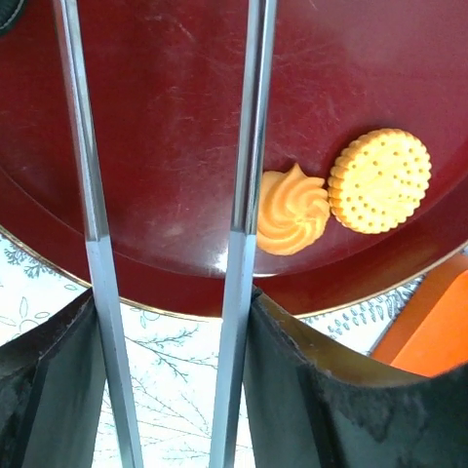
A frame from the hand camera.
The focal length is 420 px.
If the robot grabbed the round cookie at pixel (379, 177) when it meant to grab the ridged swirl cookie at pixel (293, 214), did it err to the right or left? -> right
After a horizontal flip of the picture, which one should I tell a viewer is the rightmost, the round cookie at pixel (379, 177) or the ridged swirl cookie at pixel (293, 214)? -> the ridged swirl cookie
